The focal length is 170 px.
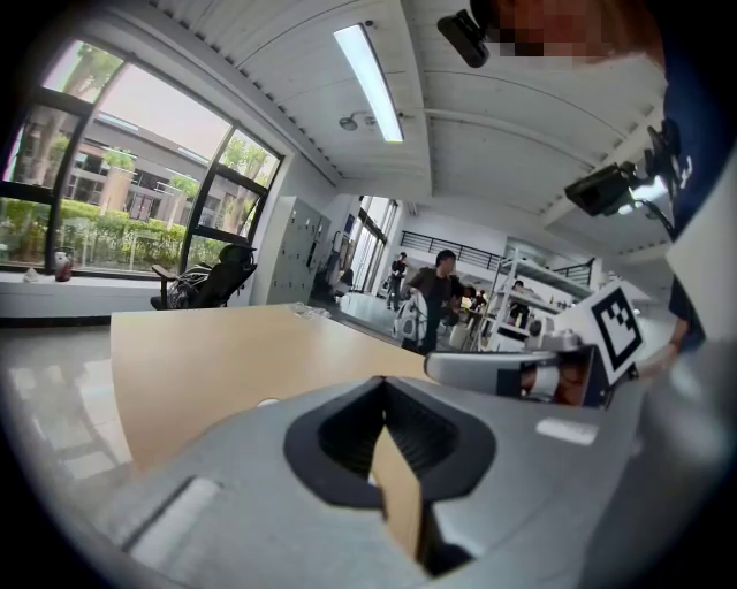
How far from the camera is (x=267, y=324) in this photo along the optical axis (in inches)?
26.65

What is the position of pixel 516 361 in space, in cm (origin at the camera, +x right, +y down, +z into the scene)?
(9.6, 4.9, 9.4)

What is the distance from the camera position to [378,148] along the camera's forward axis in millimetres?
2014

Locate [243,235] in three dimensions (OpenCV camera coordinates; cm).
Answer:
(-196.8, -82.3, 214.6)

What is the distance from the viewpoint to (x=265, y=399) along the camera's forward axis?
0.307m

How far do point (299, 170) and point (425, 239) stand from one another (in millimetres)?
3509

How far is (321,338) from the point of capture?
740 millimetres

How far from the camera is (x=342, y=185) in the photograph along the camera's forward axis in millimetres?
3143

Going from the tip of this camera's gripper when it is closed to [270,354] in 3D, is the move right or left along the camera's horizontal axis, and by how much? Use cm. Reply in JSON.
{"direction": "left", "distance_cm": 34.7}

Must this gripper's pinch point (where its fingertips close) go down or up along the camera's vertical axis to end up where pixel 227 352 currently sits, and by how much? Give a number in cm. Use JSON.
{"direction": "down", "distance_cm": 13.1}

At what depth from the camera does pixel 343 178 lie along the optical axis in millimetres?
3123

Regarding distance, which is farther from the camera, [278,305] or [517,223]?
[517,223]

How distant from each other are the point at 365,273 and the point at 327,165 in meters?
2.780

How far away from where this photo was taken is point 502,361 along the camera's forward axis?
0.098m

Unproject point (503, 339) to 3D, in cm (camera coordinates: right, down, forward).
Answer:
(159.2, 62.1, 181.7)

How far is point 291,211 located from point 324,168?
123.7 cm

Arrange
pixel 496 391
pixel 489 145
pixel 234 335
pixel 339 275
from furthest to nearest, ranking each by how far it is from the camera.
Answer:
pixel 339 275
pixel 489 145
pixel 234 335
pixel 496 391

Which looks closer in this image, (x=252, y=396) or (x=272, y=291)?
(x=252, y=396)

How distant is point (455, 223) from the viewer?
440.6 cm

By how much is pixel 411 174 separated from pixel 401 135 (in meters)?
1.200

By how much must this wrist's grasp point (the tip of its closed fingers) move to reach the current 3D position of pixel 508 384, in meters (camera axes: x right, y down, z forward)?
(0.084, 0.013, -0.016)

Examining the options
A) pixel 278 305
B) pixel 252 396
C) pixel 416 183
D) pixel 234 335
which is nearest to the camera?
pixel 252 396

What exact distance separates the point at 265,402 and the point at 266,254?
234.7 cm

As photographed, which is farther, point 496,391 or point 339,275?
point 339,275

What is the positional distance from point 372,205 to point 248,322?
14.881 feet

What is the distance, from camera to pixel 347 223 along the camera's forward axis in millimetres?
3950

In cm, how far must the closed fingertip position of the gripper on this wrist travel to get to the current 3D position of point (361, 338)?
82.0
